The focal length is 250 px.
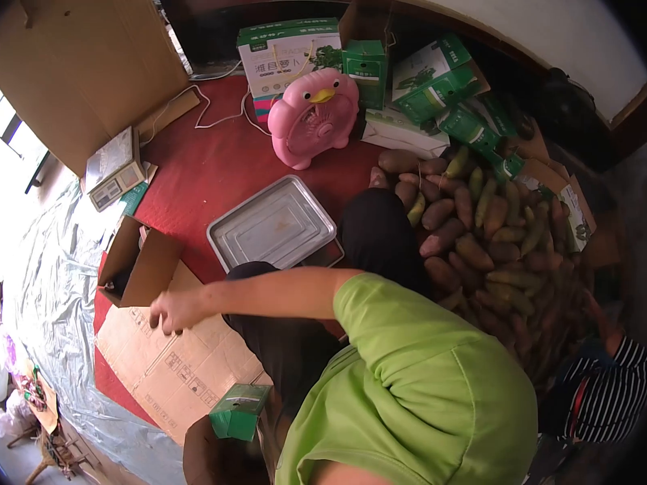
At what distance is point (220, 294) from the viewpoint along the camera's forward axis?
0.293 meters

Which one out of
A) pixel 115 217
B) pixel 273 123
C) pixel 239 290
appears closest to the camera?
pixel 239 290

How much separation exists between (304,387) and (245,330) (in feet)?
0.483

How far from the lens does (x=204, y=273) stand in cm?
79.5

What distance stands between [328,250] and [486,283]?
0.547 meters

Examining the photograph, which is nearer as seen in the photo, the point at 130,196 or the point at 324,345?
the point at 324,345

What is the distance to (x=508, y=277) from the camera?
661 millimetres

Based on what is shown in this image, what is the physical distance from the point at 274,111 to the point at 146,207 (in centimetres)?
66.3

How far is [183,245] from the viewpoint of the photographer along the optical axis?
0.798 meters

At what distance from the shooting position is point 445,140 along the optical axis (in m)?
0.822

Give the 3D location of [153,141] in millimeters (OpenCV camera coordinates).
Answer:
(-799, -485, 902)

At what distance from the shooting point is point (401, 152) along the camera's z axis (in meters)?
0.862

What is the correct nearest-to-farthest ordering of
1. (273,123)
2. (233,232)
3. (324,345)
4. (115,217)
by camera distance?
(324,345) → (273,123) → (233,232) → (115,217)

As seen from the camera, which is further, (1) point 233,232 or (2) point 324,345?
(1) point 233,232

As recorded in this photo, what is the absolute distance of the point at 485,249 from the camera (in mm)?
793

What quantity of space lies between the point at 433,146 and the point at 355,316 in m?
0.846

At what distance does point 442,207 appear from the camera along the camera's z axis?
0.802m

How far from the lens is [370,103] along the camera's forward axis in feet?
2.584

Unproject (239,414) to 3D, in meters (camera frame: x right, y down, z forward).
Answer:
(-0.191, 0.408, 0.457)

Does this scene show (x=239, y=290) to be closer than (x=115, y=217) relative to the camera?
Yes

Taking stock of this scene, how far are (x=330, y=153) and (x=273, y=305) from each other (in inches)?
30.81

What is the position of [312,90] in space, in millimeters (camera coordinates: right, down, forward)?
(-25, -414, 584)

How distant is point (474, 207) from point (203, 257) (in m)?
1.007
